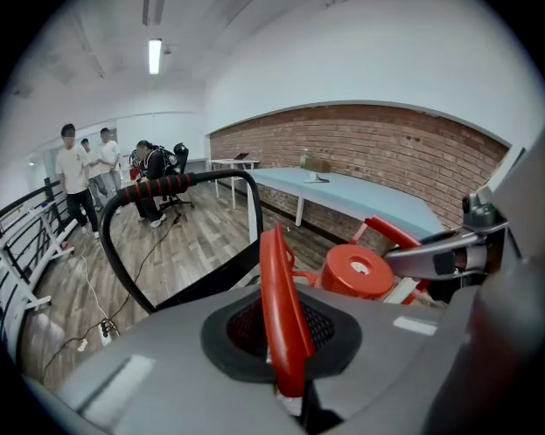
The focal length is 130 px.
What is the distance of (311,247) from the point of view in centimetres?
134.0

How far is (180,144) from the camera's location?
1.738 meters

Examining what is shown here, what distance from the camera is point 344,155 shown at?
1078 mm

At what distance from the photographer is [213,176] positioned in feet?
1.170

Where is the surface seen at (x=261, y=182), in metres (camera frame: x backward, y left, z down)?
(-0.854, 0.076, -0.235)

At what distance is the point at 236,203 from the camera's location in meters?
2.297

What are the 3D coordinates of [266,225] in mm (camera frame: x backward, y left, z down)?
(-1692, 79, 108)

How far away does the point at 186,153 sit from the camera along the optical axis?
1724 millimetres

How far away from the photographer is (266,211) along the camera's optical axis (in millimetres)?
2066

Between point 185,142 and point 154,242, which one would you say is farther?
point 185,142

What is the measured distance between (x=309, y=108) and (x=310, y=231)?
144.4 centimetres

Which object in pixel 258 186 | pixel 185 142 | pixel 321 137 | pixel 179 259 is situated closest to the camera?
pixel 179 259

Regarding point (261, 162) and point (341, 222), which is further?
point (261, 162)

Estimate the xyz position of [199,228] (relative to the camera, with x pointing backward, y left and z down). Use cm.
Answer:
(-155.3, 92.0, 13.9)

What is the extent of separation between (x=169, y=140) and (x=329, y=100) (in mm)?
4077

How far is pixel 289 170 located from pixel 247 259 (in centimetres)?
83.0

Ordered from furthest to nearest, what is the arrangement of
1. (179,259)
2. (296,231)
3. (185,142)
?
(185,142) → (296,231) → (179,259)

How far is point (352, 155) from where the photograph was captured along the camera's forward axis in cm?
102.0

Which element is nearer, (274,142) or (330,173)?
(330,173)

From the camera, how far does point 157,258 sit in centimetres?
103.3

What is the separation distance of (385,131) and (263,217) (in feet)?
5.586

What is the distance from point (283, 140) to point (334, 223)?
1.209 metres

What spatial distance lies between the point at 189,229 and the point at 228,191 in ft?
5.210
